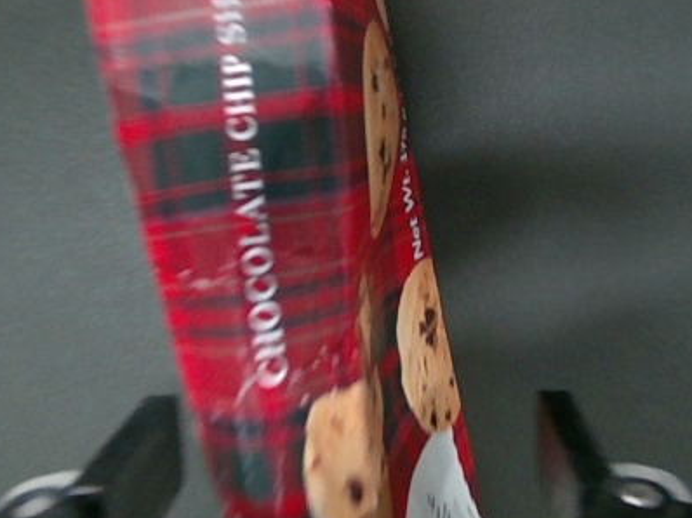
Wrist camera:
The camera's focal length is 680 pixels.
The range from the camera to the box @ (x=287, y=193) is 9.6 cm.
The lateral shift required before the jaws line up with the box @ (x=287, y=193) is 0.5 cm to the left.
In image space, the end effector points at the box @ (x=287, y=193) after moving up.
